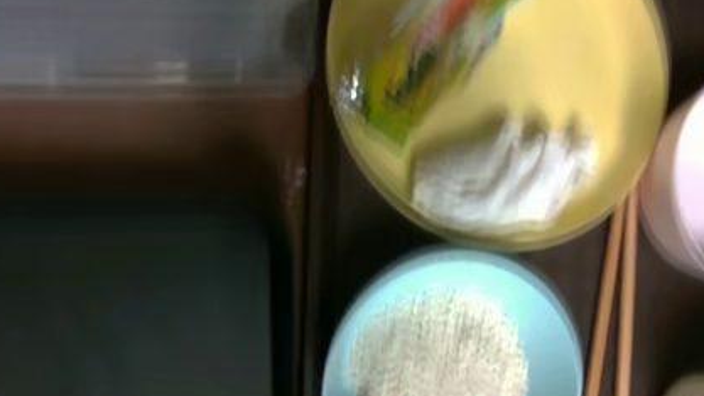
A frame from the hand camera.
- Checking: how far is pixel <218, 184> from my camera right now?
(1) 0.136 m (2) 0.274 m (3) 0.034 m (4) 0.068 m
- (2) 0.274 m
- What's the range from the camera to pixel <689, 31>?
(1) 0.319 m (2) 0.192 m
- (1) 0.319 m
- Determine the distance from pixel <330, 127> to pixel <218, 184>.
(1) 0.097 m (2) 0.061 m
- (2) 0.061 m
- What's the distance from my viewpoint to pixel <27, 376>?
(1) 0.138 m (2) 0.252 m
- (2) 0.252 m
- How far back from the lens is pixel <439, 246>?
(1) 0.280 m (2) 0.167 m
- (1) 0.280 m
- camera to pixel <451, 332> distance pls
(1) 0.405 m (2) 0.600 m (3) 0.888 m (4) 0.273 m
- (4) 0.273 m
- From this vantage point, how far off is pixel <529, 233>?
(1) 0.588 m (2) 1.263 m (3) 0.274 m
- (3) 0.274 m
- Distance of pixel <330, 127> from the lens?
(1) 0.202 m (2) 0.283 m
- (2) 0.283 m
